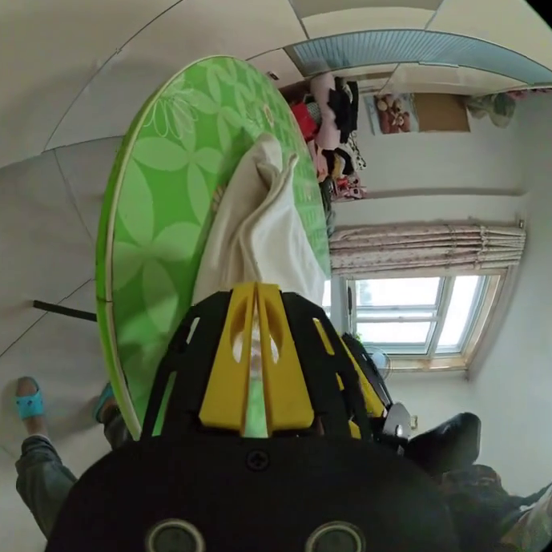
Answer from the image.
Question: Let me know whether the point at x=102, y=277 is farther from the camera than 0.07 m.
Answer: yes

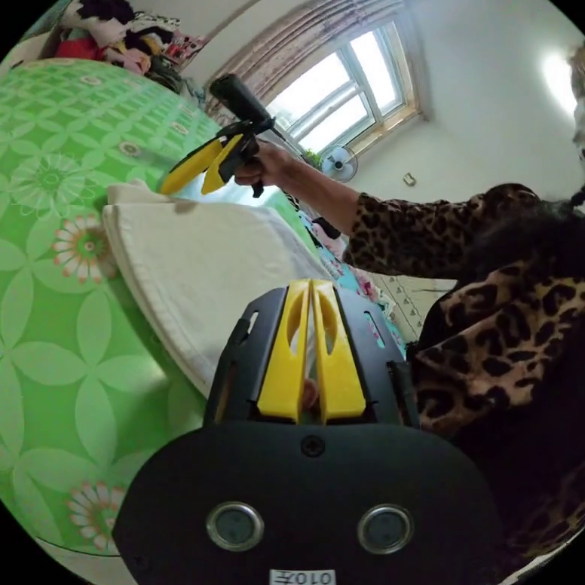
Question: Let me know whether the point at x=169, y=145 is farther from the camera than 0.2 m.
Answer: yes

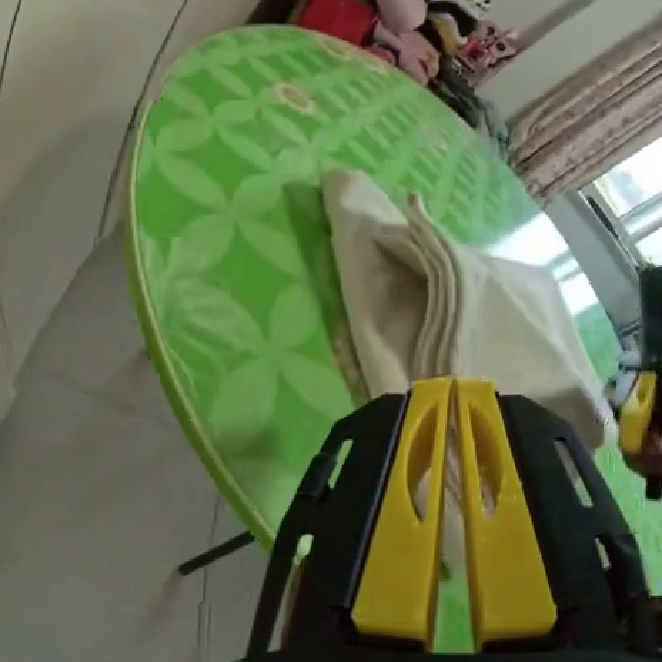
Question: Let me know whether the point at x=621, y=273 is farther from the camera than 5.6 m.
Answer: no

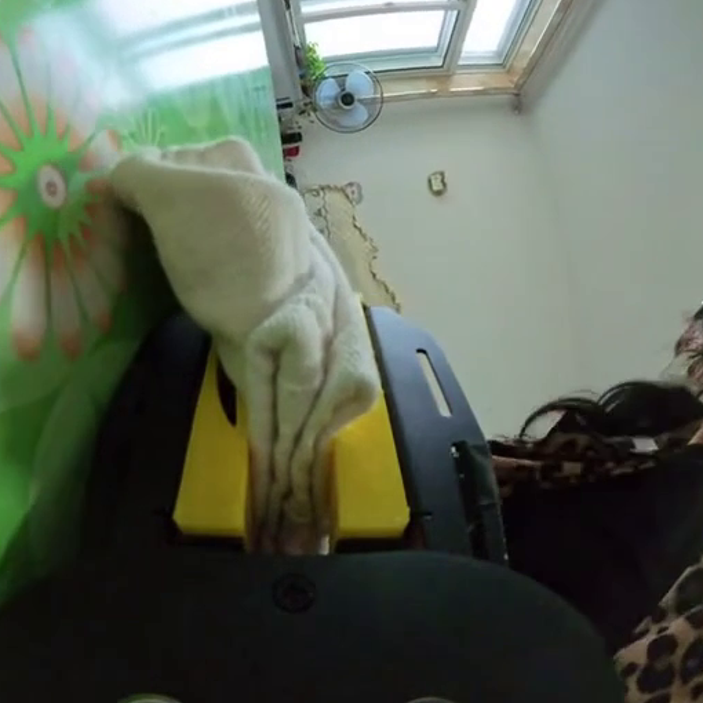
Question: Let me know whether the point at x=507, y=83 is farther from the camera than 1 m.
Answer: yes

